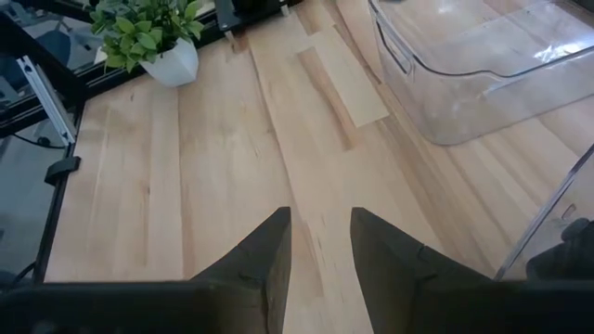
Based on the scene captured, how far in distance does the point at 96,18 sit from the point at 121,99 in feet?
0.53

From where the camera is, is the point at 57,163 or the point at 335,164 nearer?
the point at 335,164

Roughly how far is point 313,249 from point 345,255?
0.105 ft

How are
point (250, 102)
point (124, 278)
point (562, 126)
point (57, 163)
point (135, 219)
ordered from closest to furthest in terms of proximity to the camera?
point (562, 126) < point (124, 278) < point (135, 219) < point (250, 102) < point (57, 163)

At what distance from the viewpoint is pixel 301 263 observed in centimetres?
28.8

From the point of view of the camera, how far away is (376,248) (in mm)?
81

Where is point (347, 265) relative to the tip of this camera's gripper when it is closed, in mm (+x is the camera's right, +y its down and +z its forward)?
(37, 70, 165)

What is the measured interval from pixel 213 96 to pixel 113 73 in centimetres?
23.6

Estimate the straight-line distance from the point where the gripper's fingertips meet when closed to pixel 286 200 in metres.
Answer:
0.22

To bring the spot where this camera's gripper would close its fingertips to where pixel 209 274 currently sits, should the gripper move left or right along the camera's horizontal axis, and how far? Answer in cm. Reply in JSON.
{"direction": "left", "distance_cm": 2.8}

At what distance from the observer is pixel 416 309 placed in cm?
6.2

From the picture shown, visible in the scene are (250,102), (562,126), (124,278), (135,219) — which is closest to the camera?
(562,126)

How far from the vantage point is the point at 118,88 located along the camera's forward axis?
0.55m

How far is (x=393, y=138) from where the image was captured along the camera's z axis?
1.080 ft

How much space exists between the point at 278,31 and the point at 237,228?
0.34 meters

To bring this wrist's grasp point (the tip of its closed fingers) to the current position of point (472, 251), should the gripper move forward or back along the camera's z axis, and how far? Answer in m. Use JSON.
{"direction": "forward", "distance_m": 0.142}

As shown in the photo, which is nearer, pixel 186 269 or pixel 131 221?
pixel 186 269

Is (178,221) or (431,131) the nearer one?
(431,131)

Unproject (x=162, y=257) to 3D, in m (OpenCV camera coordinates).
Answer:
(-0.148, 0.099, 0.335)

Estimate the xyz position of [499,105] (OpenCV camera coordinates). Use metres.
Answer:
(0.210, -0.065, 0.306)

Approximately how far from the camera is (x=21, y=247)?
0.41m

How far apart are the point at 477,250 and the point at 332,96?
236 mm

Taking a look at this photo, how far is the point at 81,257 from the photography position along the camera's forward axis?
1.210 feet

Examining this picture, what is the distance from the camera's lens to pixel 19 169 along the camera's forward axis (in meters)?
0.51

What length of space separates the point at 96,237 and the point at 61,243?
57 millimetres

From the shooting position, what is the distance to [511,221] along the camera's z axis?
0.26m

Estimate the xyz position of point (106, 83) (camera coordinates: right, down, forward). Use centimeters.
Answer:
(-34.8, -15.6, 54.9)
